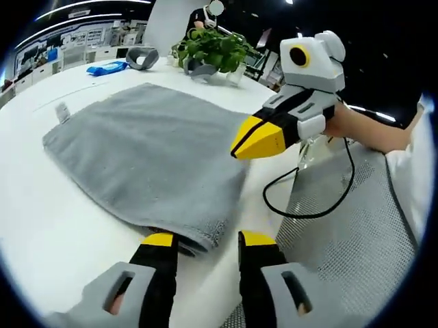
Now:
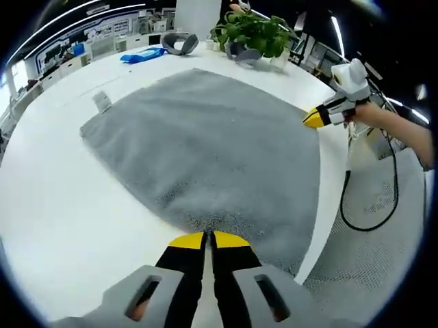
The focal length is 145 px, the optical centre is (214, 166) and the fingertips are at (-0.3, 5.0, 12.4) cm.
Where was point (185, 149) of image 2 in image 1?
[131, 156]
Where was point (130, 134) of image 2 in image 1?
[84, 142]
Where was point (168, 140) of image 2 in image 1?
[116, 148]
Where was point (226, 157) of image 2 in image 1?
[167, 162]
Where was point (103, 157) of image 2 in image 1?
[62, 163]
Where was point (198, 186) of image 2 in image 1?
[141, 188]
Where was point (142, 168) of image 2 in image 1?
[94, 172]
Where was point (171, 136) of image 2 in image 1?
[119, 144]
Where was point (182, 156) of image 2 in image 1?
[128, 162]
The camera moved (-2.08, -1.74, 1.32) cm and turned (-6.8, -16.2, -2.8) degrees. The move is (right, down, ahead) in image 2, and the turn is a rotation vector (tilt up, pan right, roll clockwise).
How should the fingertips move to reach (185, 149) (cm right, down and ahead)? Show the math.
Match in image 1: (131, 156)
Lens distortion: too large to triangulate
Depth ≈ 17.2 cm
Right of the camera = (x − centre x) × depth ÷ focal length = (185 − 214) × 17.2 ÷ 145 = -3.4 cm
Down from the camera = (y − centre y) × depth ÷ focal length = (149 − 166) × 17.2 ÷ 145 = -2.0 cm
Offset = (right, down, depth) − fingertips = (-3.4, -2.0, 17.2) − (-0.3, 5.0, 12.4) = (-3.1, -7.0, 4.8) cm
Is that point where the fingertips would close? no
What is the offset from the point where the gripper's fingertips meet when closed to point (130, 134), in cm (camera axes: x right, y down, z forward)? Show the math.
Match in image 1: (84, 142)
Lens distortion: too large to triangulate
Depth ≈ 17.5 cm
Right of the camera ≈ -11.8 cm
Down from the camera ≈ -4.5 cm
Offset = (right, down, depth) − fingertips = (-11.8, -4.5, 17.5) − (-0.3, 5.0, 12.4) = (-11.5, -9.5, 5.1) cm
Is that point where the fingertips would close? no
